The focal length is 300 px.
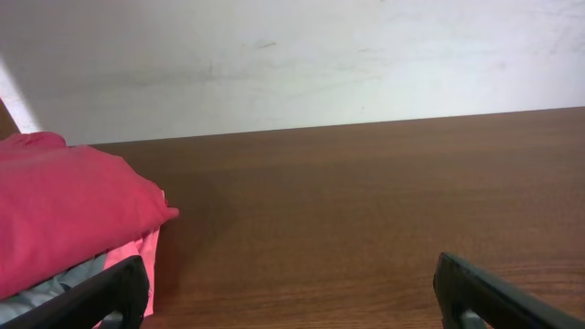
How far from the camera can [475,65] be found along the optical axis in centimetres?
57.3

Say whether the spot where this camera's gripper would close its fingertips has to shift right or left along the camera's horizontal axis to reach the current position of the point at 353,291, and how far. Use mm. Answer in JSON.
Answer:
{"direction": "right", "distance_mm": 57}

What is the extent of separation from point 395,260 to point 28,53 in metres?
0.72

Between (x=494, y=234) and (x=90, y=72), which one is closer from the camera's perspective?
(x=494, y=234)

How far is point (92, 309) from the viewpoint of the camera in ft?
0.23

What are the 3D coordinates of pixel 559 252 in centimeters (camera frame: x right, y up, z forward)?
(27.3, -8.9, 30.0)

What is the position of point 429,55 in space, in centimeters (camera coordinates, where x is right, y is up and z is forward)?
(26.0, 21.0, 56.4)

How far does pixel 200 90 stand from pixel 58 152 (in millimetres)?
344

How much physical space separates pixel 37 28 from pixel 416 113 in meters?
0.74

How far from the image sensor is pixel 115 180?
0.27 m

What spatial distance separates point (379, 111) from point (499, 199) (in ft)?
0.97

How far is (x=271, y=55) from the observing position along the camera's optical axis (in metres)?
0.56

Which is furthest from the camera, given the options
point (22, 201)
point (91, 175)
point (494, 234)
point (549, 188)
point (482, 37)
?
point (482, 37)

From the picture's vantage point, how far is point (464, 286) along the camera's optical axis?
7.9 cm

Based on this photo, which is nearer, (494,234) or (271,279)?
(271,279)

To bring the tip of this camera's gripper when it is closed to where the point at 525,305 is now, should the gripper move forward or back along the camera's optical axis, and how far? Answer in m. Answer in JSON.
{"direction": "back", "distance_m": 0.034}

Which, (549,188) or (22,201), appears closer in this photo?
(22,201)

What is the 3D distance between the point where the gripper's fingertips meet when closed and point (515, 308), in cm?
5.8

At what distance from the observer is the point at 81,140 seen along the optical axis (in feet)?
2.11

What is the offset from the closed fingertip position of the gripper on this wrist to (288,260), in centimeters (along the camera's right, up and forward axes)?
(-0.4, -6.8, 22.4)

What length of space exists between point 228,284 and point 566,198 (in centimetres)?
42.5

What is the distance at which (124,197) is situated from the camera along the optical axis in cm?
26.6

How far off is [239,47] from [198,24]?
81 mm

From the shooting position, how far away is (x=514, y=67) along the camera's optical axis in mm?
576

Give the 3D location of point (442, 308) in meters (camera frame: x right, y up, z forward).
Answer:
(0.046, -0.044, 0.091)

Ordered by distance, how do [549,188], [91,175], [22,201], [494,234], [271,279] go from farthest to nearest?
[549,188]
[494,234]
[271,279]
[91,175]
[22,201]

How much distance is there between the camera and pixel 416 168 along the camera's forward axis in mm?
459
